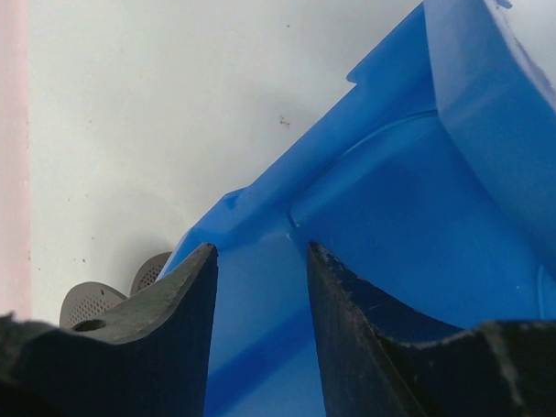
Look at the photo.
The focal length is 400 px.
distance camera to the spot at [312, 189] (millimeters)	191
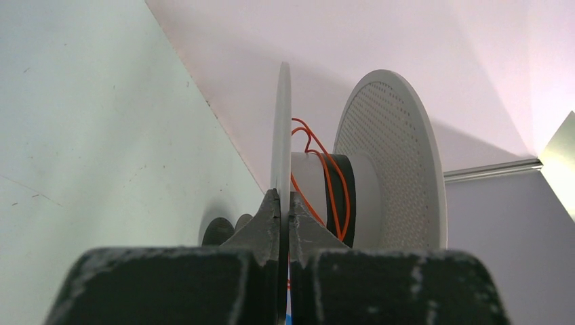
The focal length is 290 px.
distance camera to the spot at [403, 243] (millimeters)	146
